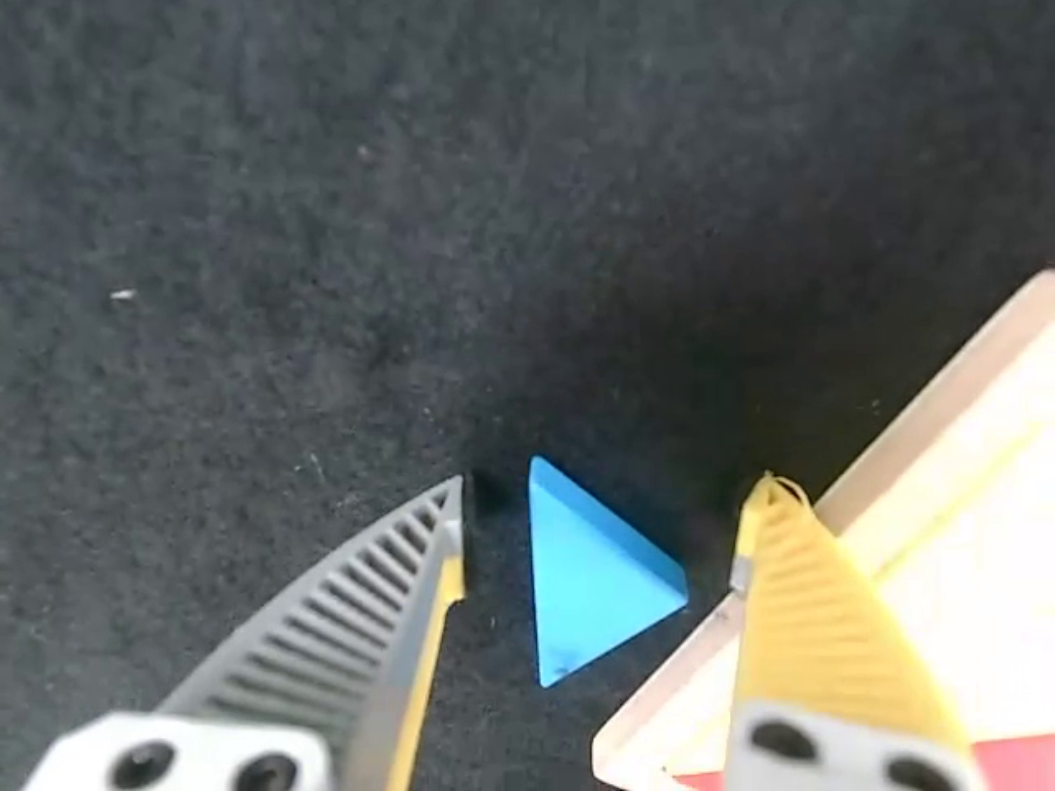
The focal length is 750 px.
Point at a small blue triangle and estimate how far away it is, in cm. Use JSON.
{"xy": [605, 584], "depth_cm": 11.3}
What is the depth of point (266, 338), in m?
0.105
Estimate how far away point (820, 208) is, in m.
0.088
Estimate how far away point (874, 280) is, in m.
0.092
